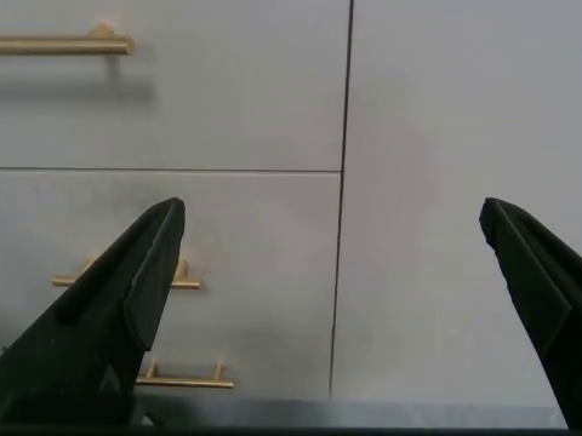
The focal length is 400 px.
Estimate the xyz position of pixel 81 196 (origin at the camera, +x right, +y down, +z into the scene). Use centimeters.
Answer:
(-18.4, -1.9, 35.5)

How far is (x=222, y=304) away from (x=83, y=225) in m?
0.17

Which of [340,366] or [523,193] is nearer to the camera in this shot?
[523,193]

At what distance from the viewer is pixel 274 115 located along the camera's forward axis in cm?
28.9

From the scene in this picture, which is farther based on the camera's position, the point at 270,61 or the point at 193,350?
the point at 193,350

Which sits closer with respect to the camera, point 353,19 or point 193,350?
point 353,19

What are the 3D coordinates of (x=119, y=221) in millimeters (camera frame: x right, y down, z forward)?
(-160, 3, 376)

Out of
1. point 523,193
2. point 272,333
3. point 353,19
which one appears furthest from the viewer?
point 272,333

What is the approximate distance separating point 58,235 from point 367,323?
0.36 meters

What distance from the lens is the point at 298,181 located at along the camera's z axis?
1.083 feet

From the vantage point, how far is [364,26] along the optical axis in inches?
9.46

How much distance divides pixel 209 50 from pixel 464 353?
0.51 metres

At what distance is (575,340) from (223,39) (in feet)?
0.80

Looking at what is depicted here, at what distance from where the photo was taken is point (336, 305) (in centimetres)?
46.2

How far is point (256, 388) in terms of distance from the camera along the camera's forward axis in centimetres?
64.0

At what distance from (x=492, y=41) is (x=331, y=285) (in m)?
0.28

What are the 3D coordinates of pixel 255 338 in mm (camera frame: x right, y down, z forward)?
(-46, 158, 522)

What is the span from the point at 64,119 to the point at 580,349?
1.091 ft

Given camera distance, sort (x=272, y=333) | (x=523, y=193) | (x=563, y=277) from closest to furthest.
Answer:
(x=563, y=277) → (x=523, y=193) → (x=272, y=333)

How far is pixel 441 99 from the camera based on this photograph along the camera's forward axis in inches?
10.75

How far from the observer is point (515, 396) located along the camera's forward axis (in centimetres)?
66.7

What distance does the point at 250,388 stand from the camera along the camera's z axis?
0.64 meters

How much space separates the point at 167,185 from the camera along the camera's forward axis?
341 millimetres
